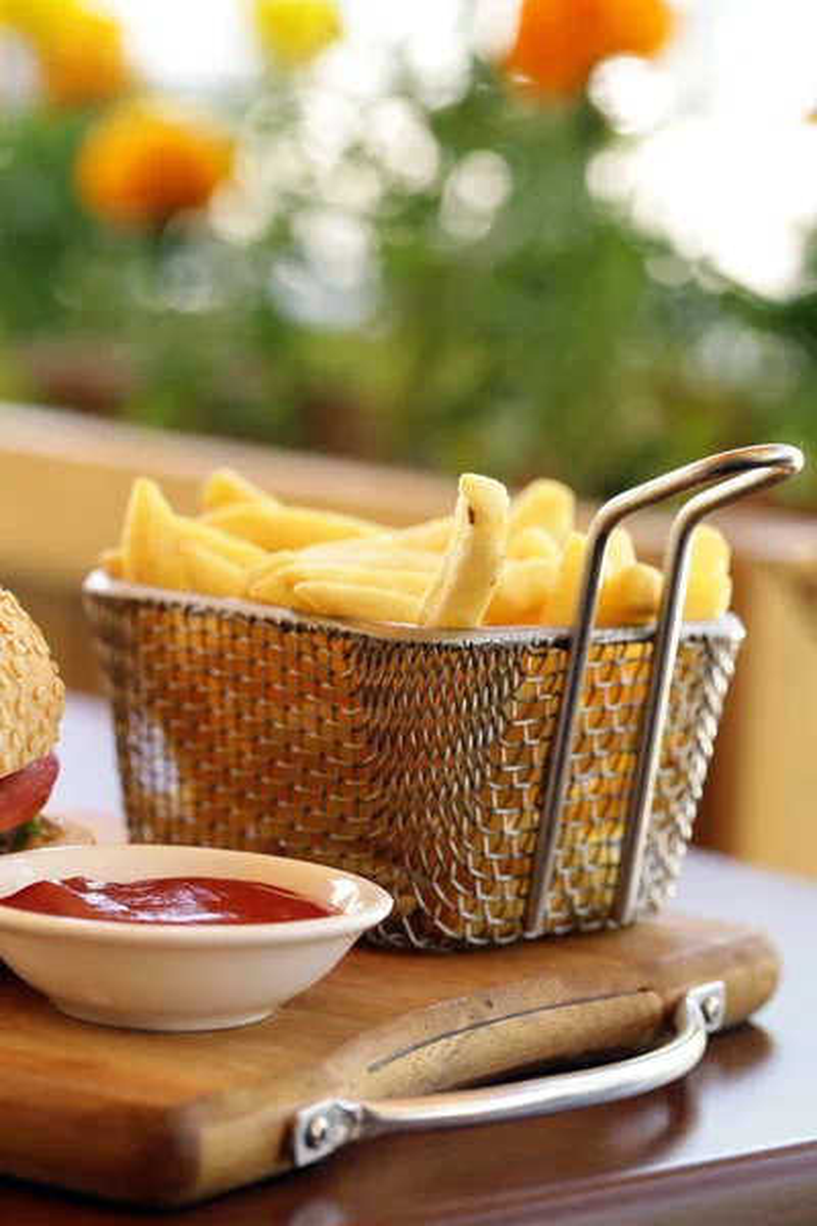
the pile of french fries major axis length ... 125 mm.
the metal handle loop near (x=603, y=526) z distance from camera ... 628 mm.
